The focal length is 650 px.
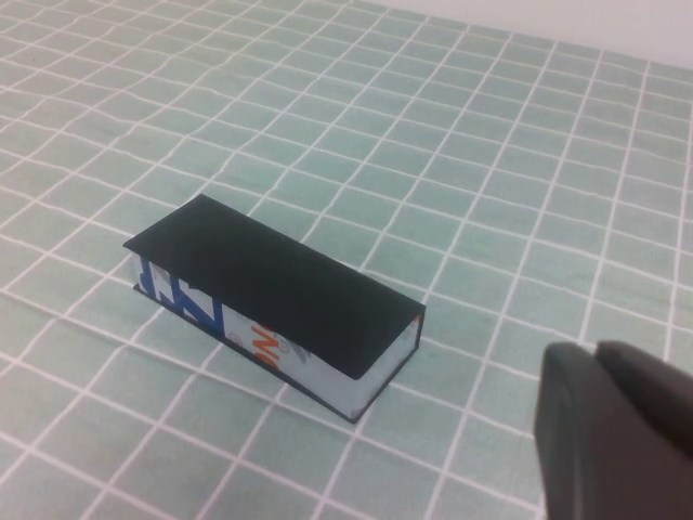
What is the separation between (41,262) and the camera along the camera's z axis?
42.4 centimetres

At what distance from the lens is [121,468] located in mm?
319

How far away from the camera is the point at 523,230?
18.52 inches

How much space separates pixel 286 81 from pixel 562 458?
0.568 metres

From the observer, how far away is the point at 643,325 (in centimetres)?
40.5

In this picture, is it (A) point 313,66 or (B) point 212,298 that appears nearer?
(B) point 212,298

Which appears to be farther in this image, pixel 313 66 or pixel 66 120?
pixel 313 66

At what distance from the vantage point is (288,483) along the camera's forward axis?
0.316 m

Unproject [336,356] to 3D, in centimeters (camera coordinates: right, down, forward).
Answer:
(0.0, 4.5, 32.8)

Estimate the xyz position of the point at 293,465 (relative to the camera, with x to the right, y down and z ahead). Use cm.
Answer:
(-2.1, 9.8, 32.3)

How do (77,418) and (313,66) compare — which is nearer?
(77,418)

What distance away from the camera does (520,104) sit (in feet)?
1.997

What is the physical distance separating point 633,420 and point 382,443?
10.15 inches

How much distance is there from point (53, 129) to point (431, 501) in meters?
0.426

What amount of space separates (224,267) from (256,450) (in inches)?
4.18

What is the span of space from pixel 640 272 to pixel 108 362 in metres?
0.343

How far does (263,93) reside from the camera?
60.4 cm

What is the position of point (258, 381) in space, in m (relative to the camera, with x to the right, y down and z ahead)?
(-0.043, 0.063, 0.360)

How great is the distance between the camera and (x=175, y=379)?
0.359 metres

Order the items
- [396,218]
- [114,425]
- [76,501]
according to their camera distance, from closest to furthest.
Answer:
[76,501] < [114,425] < [396,218]

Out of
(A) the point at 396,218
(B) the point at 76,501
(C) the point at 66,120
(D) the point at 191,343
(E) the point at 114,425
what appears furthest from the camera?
(C) the point at 66,120

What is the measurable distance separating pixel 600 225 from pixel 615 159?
0.319 feet

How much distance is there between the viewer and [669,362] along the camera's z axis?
0.384 metres
